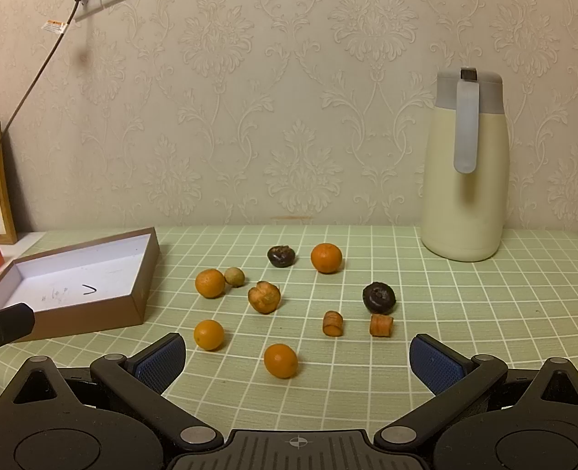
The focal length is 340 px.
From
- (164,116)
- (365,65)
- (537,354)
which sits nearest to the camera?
(537,354)

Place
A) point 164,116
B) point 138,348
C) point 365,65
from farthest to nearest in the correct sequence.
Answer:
point 164,116
point 365,65
point 138,348

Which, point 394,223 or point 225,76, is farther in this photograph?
point 394,223

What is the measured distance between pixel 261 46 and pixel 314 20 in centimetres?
9.9

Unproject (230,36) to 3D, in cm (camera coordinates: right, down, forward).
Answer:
(-10.1, -34.4, 51.7)

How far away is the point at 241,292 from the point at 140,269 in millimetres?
147

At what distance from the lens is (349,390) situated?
0.293m

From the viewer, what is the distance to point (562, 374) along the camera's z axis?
0.064m

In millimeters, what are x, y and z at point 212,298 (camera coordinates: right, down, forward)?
(-104, 84, 449)

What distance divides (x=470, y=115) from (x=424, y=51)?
7.84 inches

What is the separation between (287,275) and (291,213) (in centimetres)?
18.9

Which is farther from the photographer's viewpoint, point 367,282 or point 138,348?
point 367,282

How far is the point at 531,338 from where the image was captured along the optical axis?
0.307 meters

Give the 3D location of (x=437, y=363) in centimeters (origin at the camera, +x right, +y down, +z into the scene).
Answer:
(5.1, 4.4, 10.4)

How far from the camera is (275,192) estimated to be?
0.632 meters

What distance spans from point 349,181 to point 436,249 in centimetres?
19.7

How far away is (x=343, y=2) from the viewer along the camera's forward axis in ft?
1.504

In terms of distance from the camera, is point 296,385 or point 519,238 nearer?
point 296,385

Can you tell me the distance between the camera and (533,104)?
45.1 cm

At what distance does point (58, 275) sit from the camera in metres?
0.541

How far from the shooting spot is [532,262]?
43.9cm

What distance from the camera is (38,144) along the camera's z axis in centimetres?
68.5

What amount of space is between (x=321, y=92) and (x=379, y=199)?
212 millimetres
